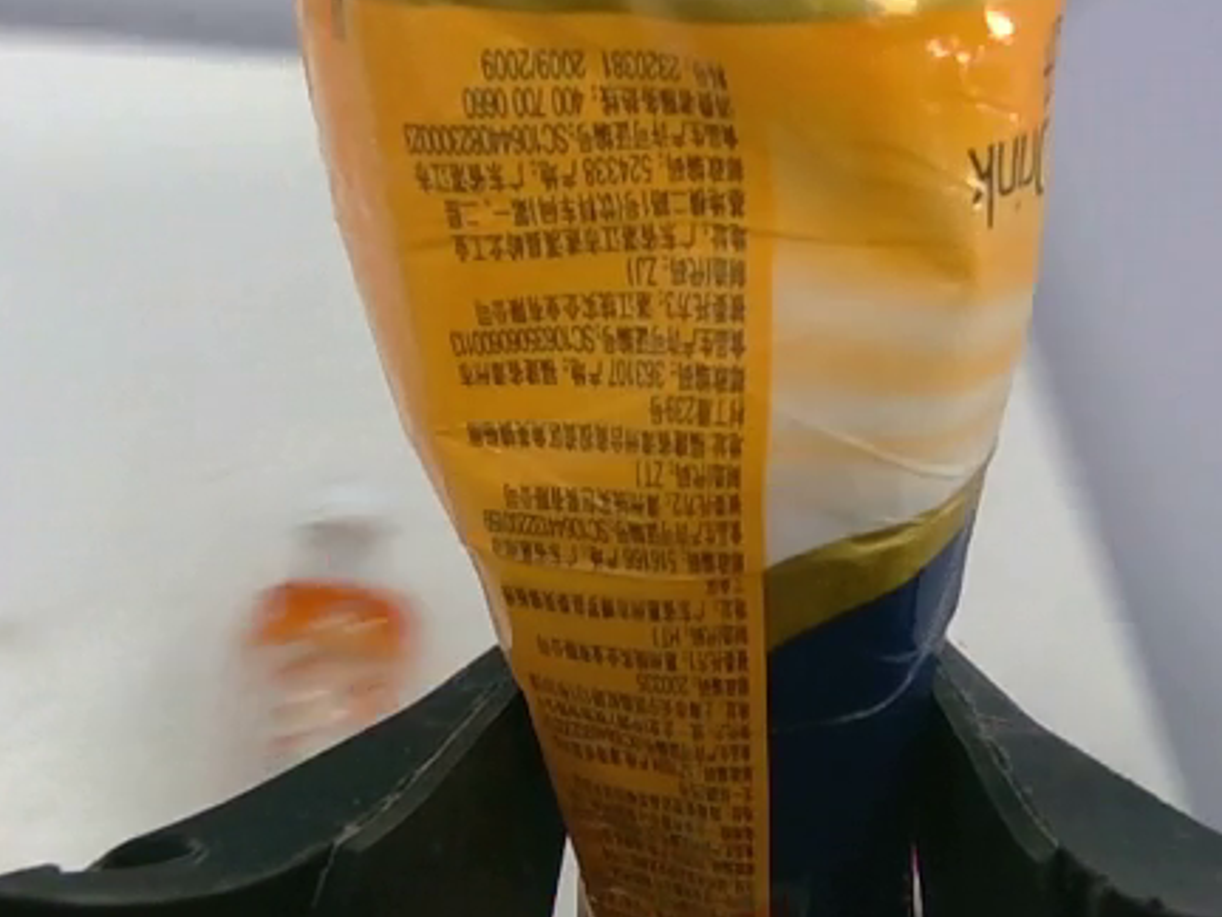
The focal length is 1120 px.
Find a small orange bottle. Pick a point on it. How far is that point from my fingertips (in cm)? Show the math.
Where the fingertips would meet: at (740, 650), depth ≈ 14.9 cm
Small orange bottle: at (335, 638), depth ≈ 41.4 cm
Ahead = object depth - fingertip depth = 41.4 - 14.9 = 26.5 cm
Right of the fingertips ≈ -16.0 cm
Down from the fingertips ≈ 2.6 cm
Distance = √(ahead² + right² + down²) = √(26.5² + (-16.0)² + 2.6²) = 31.1 cm
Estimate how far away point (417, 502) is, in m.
0.508
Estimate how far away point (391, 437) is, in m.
0.509
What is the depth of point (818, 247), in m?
0.089
